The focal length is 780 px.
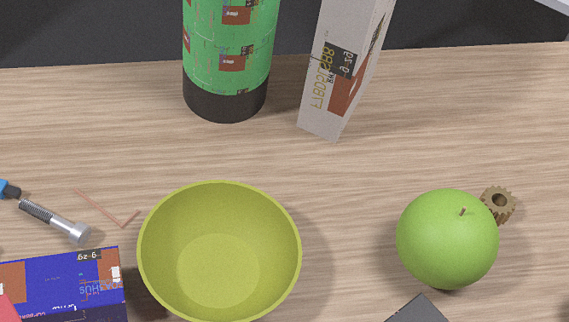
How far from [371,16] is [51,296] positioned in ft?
0.98

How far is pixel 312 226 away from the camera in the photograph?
2.095ft

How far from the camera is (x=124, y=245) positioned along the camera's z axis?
60.9cm

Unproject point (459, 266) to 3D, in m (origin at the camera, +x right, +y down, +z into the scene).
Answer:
(0.127, 0.077, 0.569)

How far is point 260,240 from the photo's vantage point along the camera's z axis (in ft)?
2.01

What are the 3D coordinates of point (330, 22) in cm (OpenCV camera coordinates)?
(3.4, -10.3, 58.4)

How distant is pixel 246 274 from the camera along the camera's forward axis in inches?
23.71

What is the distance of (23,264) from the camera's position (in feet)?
1.79

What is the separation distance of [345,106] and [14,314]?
335 millimetres

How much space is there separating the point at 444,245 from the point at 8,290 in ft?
1.01

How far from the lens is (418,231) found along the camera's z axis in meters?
0.58

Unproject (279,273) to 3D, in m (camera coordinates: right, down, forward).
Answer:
(-0.004, 0.085, 0.591)

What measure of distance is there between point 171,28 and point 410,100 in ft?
3.64

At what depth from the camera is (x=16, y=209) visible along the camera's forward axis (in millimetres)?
616

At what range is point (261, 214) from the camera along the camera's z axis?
61.2 cm

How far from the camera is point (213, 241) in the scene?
24.23 inches
